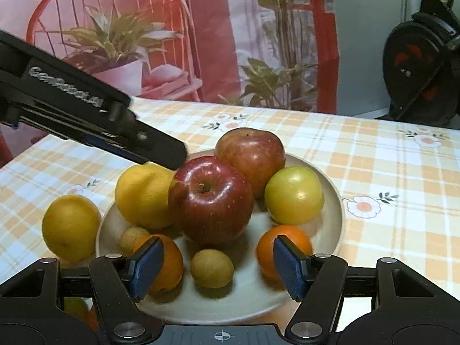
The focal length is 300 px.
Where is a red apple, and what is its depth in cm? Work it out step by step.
Pixel: (211, 201)
Opposite edges: (173, 175), (244, 227)
Size in the image = √((244 - 173)² + (227 - 175)²) = 88 px
Real size ≈ 6.3 cm
Depth = focal length × real size / size in the image = 300 × 6.3 / 88 = 21.5 cm
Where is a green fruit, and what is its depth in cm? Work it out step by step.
Pixel: (211, 266)
Opposite edges: (190, 268), (233, 268)
Size in the image = 233 - 190 = 43 px
Real size ≈ 2.9 cm
Depth = focal length × real size / size in the image = 300 × 2.9 / 43 = 20.2 cm
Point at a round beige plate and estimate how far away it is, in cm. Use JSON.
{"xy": [249, 297], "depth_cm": 18.7}
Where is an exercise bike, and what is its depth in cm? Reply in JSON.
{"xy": [430, 90], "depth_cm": 98.3}
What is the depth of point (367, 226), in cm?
22.3
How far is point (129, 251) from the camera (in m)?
0.215
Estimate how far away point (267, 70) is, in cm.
84.1
